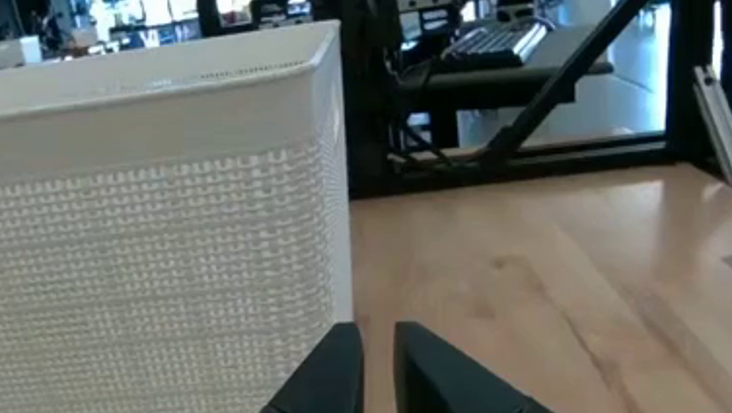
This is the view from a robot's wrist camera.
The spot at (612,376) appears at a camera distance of 39 centimetres.
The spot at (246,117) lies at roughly 22 centimetres from the camera.
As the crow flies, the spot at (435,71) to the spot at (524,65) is 15 centimetres.
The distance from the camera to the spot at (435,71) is 111 centimetres.
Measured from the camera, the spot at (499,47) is 113 centimetres away.
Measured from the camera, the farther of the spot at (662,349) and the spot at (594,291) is the spot at (594,291).
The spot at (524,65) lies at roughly 108 centimetres from the camera.
